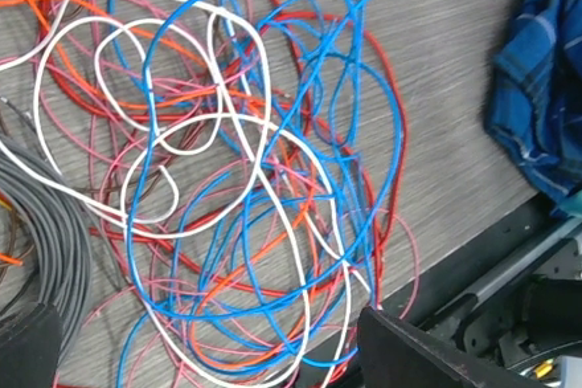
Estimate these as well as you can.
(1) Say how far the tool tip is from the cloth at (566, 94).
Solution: roughly 44.8 centimeters
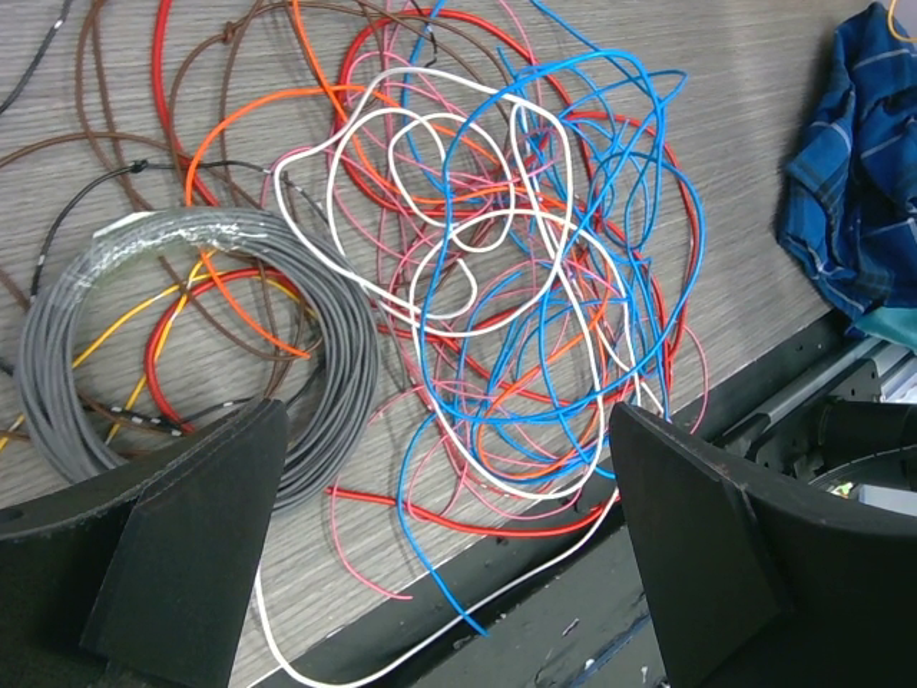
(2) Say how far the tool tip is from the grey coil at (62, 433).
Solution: roughly 12.5 centimeters
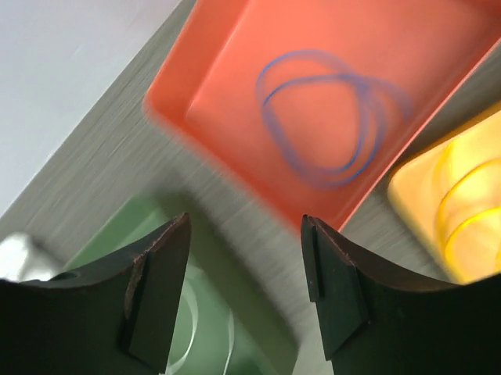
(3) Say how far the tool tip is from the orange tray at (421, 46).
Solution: roughly 19.6 centimeters
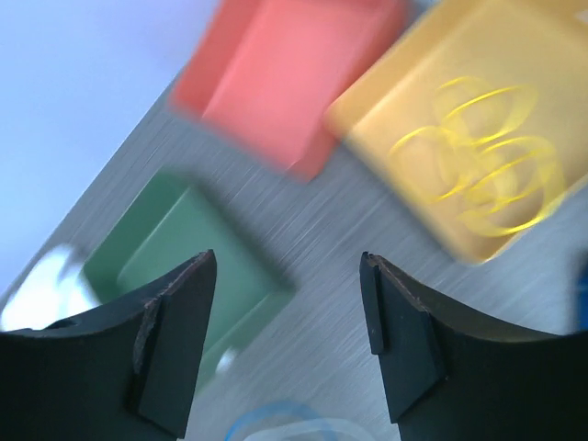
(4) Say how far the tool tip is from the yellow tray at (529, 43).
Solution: roughly 31.8 centimeters
